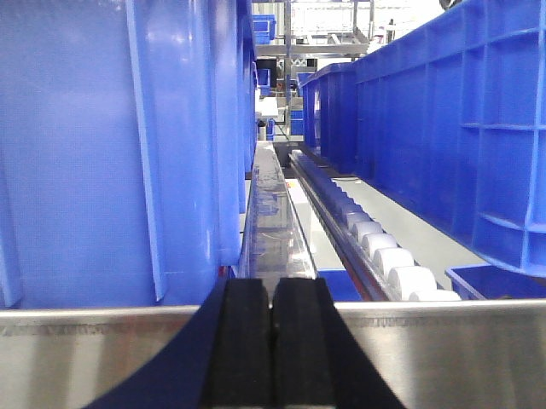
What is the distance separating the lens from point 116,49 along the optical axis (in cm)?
18.5

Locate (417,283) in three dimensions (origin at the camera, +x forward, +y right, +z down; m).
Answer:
(0.261, 0.095, 0.060)

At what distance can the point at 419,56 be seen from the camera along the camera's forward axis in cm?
37.7

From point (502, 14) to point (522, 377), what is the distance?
7.48 inches

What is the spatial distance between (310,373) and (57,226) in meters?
0.175

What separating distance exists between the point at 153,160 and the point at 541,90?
20.2 centimetres

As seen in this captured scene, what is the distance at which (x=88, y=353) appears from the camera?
19.1 cm

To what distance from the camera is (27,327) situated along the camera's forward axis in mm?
188

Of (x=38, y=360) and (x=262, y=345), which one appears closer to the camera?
(x=262, y=345)

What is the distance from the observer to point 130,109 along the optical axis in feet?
0.623

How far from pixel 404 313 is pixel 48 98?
18.6cm

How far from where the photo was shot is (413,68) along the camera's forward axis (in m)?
0.396

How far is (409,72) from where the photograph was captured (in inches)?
16.09

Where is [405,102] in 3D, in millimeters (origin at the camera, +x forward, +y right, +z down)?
(425, 143, -83)

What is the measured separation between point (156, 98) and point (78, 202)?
0.064 metres

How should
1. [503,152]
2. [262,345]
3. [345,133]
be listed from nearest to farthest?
[262,345] < [503,152] < [345,133]

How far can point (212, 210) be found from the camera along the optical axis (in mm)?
225

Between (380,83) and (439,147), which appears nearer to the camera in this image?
(439,147)

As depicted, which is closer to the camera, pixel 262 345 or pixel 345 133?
pixel 262 345

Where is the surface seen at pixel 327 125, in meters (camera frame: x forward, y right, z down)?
(0.792, 0.121, -0.113)

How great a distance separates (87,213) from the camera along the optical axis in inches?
8.08

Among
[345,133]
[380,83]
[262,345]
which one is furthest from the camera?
[345,133]

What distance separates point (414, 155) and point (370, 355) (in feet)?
0.858
